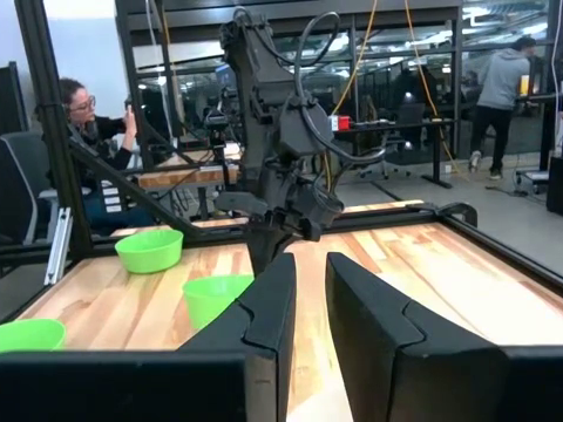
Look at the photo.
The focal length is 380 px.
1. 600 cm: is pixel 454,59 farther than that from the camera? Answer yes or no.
no
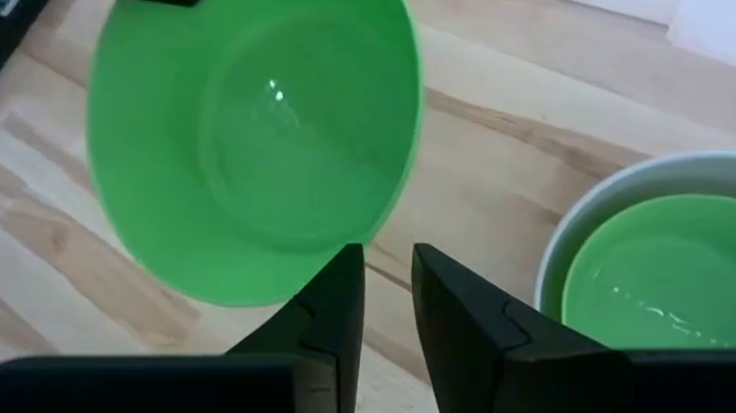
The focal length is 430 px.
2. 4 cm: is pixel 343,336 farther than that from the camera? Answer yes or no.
yes
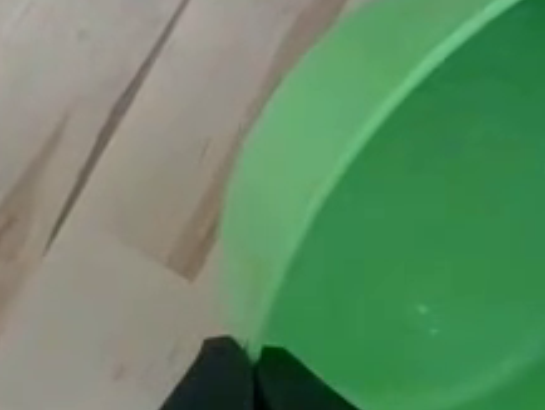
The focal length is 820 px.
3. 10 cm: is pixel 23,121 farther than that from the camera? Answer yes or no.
yes
